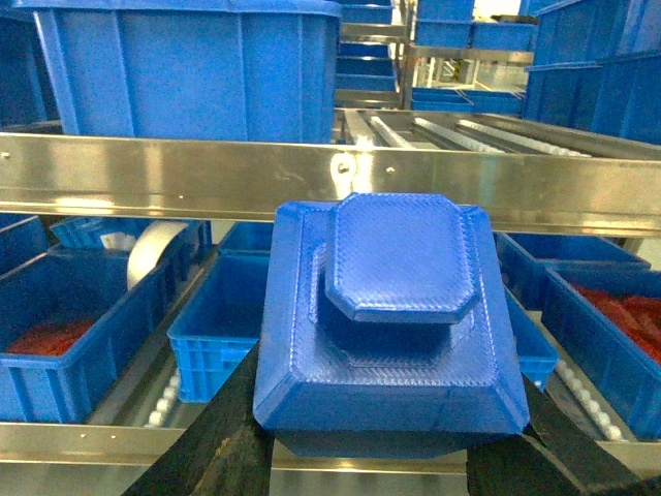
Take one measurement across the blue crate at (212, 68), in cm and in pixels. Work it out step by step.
Actual size ≈ 31.5 cm
Opposite edges: (49, 64), (334, 72)
Apparent size = sqrt((334 - 49)^2 + (72 - 64)^2) = 285 px
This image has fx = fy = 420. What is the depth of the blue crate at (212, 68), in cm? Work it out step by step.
Depth = focal length * actual size / apparent size = 420 * 31.5 / 285 = 46.4 cm
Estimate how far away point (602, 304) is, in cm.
110.6
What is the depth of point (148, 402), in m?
0.87
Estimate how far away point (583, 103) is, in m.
1.01
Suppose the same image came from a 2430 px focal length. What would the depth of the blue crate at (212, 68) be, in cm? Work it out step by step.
Depth = focal length * actual size / apparent size = 2430 * 31.5 / 285 = 268.6 cm
